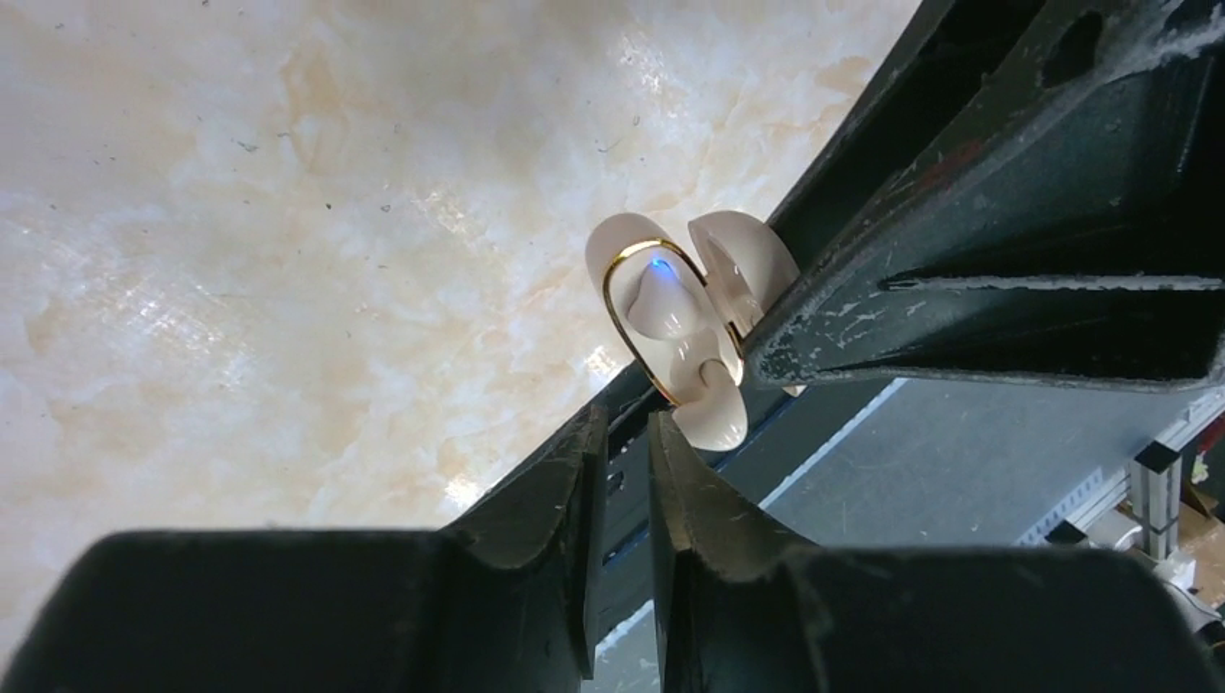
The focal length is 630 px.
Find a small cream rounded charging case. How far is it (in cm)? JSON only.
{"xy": [686, 311], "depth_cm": 14.0}
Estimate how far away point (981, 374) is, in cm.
12.0
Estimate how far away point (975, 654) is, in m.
0.031
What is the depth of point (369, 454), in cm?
27.3
